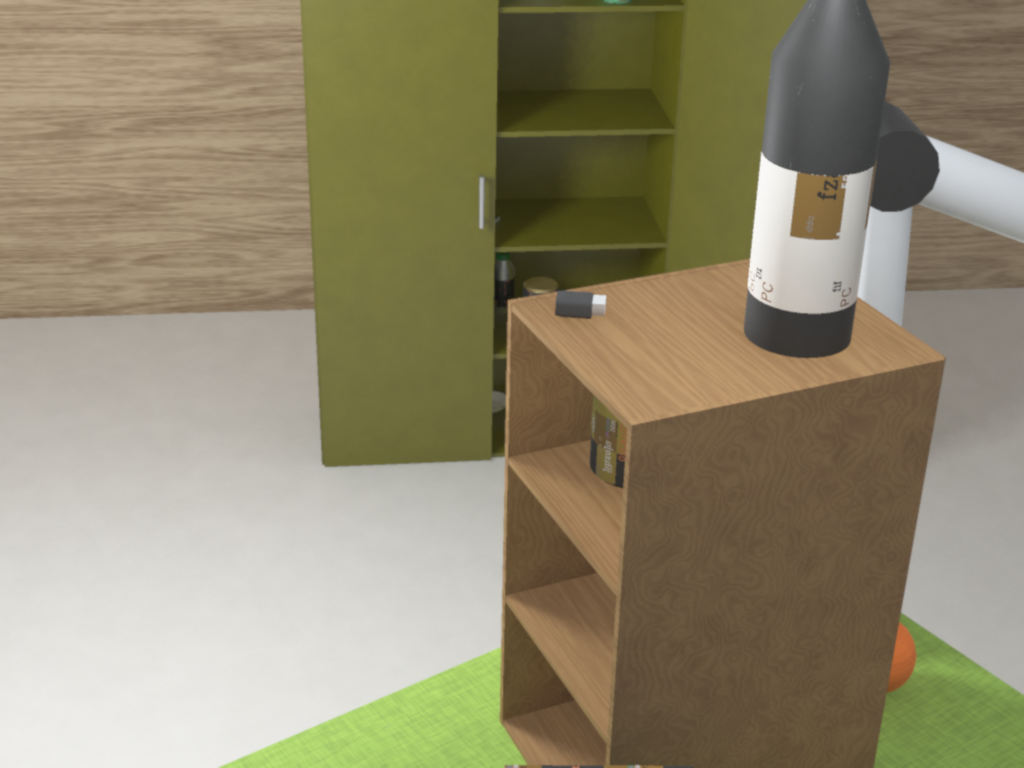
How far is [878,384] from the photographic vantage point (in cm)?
120.8

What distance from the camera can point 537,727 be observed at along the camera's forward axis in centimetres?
151.4

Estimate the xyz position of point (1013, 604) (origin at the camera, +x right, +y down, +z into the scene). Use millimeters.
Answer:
(937, 412, 2855)

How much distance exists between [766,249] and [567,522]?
0.283 meters

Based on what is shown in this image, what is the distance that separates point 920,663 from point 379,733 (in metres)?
0.578

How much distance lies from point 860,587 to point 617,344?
1.001 ft

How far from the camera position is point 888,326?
4.191 feet

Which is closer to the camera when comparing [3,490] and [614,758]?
[614,758]

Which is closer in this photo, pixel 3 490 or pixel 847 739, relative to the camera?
pixel 847 739

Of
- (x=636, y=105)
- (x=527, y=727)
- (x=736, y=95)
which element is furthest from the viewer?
(x=636, y=105)

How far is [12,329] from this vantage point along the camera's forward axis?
3.764 meters

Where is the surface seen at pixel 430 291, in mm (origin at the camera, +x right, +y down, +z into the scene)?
(-163, -185, 3057)

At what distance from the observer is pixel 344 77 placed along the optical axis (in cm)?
282.8

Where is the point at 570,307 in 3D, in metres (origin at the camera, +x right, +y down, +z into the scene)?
(0.049, -0.064, 1.272)

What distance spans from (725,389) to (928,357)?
18.1 centimetres

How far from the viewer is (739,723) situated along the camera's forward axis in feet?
4.351

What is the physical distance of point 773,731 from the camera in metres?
1.350

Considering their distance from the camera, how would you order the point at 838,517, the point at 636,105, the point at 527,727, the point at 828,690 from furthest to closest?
the point at 636,105, the point at 527,727, the point at 828,690, the point at 838,517

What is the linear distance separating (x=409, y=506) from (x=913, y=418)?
195.2 cm

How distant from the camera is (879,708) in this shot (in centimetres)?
139.7

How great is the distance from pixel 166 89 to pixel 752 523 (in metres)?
2.687

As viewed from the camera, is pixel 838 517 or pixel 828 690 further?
pixel 828 690

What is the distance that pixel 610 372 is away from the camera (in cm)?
119.6
